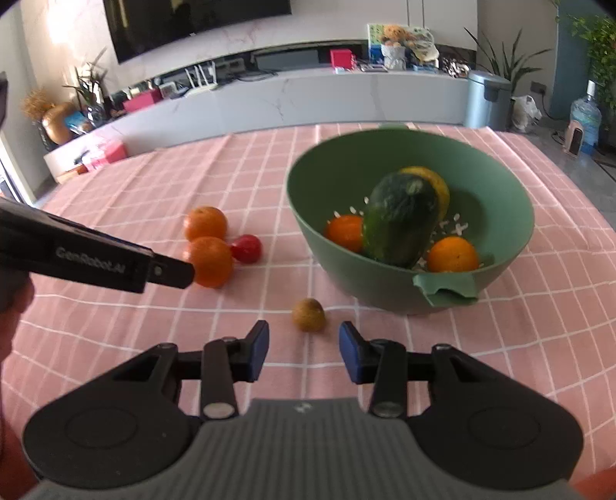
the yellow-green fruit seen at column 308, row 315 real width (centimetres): 2.3
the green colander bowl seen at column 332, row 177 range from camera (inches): 10.5
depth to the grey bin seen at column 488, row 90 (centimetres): 98.9
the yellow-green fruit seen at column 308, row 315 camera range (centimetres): 19.7
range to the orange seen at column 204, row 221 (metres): 0.266
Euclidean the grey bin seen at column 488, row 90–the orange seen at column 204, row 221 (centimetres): 143.8
